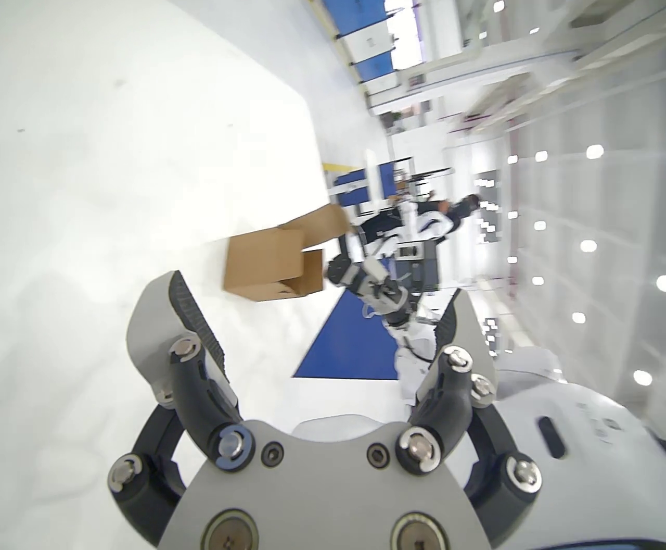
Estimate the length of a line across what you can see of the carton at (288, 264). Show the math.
Physical span ≈ 10.6 cm
Opposite edges: (276, 226), (299, 297)
Apparent span = √((299 − 276)² + (297 − 226)²) = 75 px
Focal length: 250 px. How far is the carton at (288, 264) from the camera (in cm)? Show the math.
Depth = focal length × physical span ÷ apparent span = 250 × 10.6 ÷ 75 = 35.3 cm
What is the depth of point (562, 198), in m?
4.579
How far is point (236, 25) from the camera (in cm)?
159.6
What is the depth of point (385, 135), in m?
6.469
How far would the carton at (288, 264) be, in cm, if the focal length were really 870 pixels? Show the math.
Depth = focal length × physical span ÷ apparent span = 870 × 10.6 ÷ 75 = 123.0 cm
